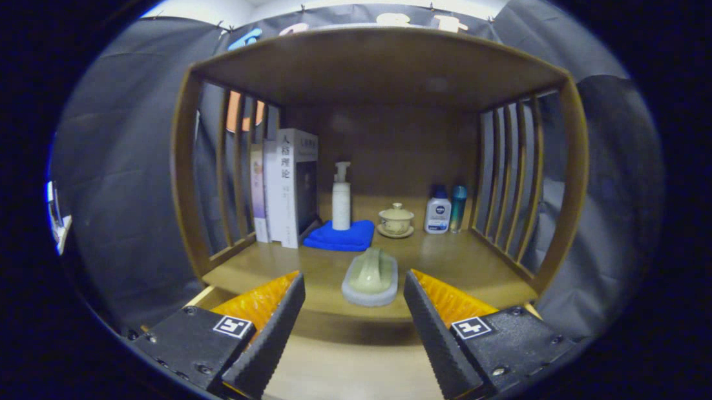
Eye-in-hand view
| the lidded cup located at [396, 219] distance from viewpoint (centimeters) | 45 |
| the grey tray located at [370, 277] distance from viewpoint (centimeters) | 24 |
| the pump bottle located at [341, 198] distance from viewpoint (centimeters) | 49 |
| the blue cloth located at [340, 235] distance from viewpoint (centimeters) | 43 |
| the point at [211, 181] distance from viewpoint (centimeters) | 88 |
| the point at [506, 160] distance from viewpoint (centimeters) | 32 |
